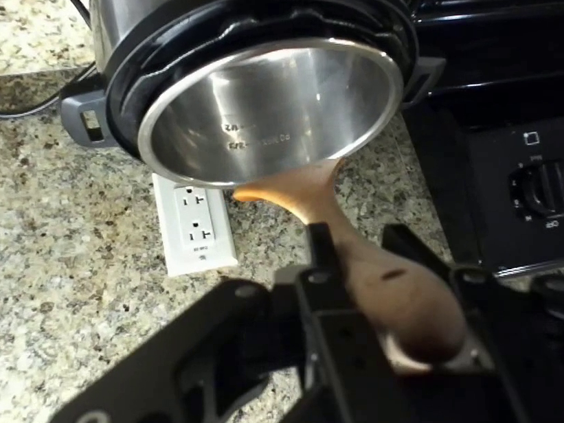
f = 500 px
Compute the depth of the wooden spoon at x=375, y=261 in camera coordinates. ~13.8 cm.
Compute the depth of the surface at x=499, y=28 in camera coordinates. ~55.0 cm.
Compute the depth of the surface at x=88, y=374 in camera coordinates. ~46.3 cm.
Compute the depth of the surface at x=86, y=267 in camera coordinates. ~49.4 cm.
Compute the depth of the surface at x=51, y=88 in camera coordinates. ~56.1 cm.
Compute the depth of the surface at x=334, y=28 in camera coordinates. ~30.0 cm.
